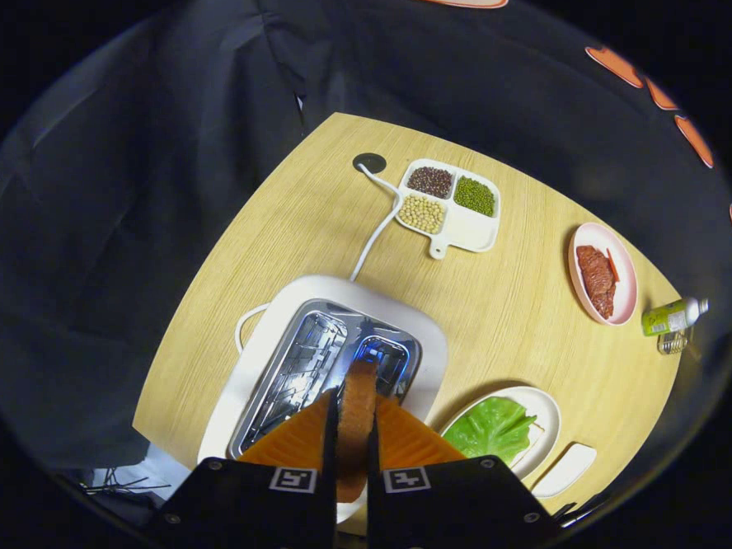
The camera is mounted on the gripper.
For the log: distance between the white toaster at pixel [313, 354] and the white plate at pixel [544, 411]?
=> They're about 13.1 in apart.
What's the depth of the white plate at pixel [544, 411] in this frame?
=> I'd say 10.3 in.
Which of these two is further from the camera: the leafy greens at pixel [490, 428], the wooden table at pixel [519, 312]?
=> My answer is the wooden table.
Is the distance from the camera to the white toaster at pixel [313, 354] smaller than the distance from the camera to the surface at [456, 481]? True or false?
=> false
